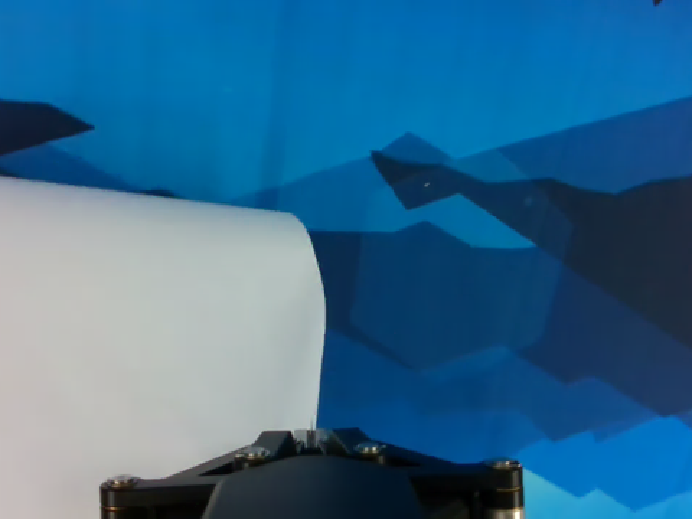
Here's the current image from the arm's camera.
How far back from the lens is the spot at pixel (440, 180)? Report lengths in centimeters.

About 47.7 centimeters.

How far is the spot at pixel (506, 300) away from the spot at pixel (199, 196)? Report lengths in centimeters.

25.7 centimeters or so.

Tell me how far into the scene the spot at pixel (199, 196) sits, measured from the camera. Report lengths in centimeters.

Looks like 43.6 centimeters.

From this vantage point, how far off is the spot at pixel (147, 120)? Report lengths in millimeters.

Close to 411 millimeters.

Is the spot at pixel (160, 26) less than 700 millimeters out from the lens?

yes

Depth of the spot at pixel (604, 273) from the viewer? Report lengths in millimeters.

543 millimeters.

